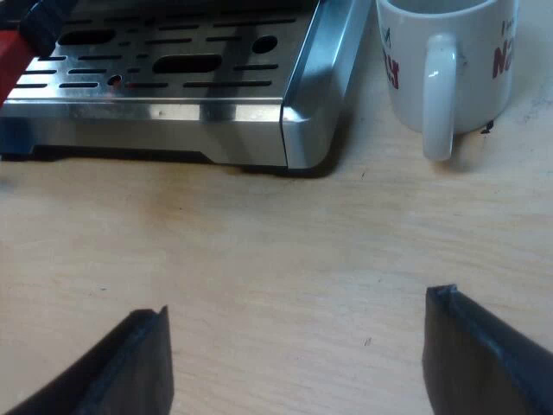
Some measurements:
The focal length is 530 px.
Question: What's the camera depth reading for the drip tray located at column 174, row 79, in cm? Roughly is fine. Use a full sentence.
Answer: The drip tray located at column 174, row 79 appears at a camera distance of 38 cm.

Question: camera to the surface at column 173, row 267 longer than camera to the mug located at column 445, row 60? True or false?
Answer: True.

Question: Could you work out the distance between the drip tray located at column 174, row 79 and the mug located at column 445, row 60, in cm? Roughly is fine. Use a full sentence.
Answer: The 3D distance between the drip tray located at column 174, row 79 and the mug located at column 445, row 60 comes to 19 cm.

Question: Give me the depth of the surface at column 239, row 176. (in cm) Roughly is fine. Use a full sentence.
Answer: Measured from the camera, the surface at column 239, row 176 is 39 cm away.

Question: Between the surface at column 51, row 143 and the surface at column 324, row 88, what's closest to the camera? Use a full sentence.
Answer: Of the surface at column 51, row 143 and the surface at column 324, row 88, nearest the camera position is the surface at column 324, row 88.

